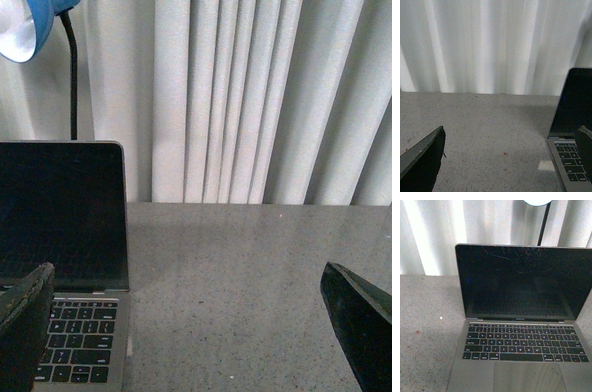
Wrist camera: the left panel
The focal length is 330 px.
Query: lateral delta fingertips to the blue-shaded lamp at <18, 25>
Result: 159 millimetres left
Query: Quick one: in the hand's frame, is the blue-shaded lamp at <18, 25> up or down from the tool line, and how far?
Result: 58 millimetres up
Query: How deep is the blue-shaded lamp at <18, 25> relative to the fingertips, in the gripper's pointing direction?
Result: approximately 322 millimetres
